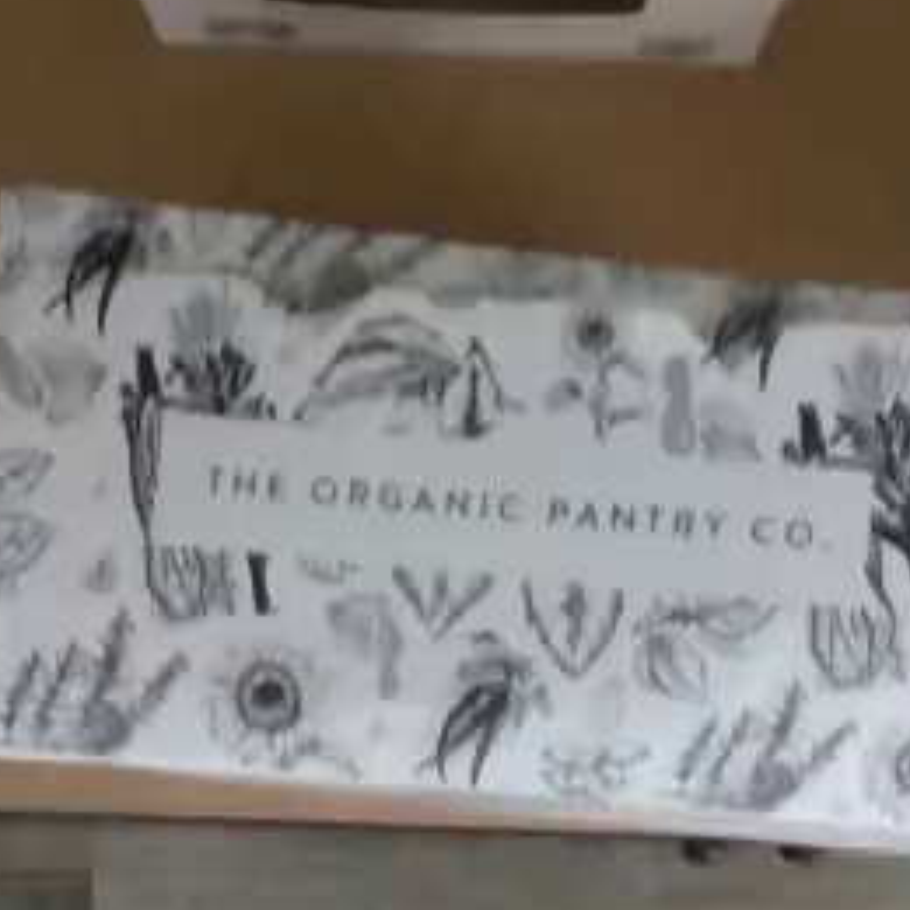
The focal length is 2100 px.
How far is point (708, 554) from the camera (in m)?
0.224
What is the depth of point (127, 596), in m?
0.230
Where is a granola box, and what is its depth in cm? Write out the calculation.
Position in the image: (635, 547)
Endpoints: (504, 807), (565, 261)
Size in the image = √((565 − 504)² + (807 − 261)²) = 549 px
Physical size ≈ 6.0 cm
Distance from the camera = focal length × physical size ÷ size in the image = 2100 × 6.0 ÷ 549 = 23.0 cm
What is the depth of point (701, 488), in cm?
22.4
